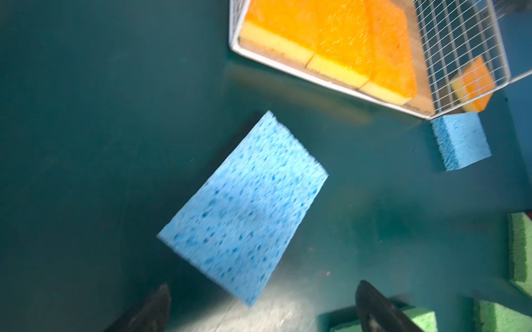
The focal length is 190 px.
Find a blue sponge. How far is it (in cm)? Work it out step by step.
Pixel: (244, 207)
Opposite edges: (202, 272), (308, 153)
Size in the image = √((308 − 202)² + (272 − 153)²) = 159 px
Actual size ≈ 11.8 cm
Distance = focal length × actual size ÷ size in the image = 190 × 11.8 ÷ 159 = 14.1 cm
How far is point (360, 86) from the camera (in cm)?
20.3
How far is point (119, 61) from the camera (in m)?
0.13
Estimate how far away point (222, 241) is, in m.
0.12
